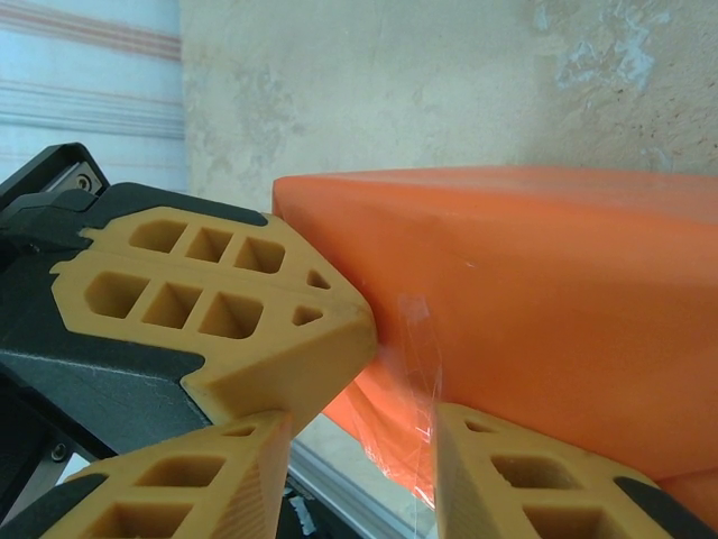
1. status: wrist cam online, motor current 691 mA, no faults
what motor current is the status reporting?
The motor current is reported as 691 mA.
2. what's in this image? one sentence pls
Yellow and black gripper fingers are close to a large orange, plastic-looking object with clear tape on it, above a worn beige surface.
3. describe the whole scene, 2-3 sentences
A large orange object with a smooth, plastic-looking skin and some clear tape fills the right side of the view. Yellow and black gripper fingers with cut-out holes come in from the left and the bottom edge. Behind is a worn beige surface, with striped pale fabric-like material in the top left corner.
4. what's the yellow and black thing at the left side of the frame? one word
Gripper
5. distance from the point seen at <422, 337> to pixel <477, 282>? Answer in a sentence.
Measured point to point, the point seen at <422, 337> and pixel <477, 282> are 0.7 in apart.
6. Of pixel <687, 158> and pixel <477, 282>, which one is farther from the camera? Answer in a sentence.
Of pixel <477, 282> and pixel <687, 158>, the one farther from the camera is pixel <687, 158>.
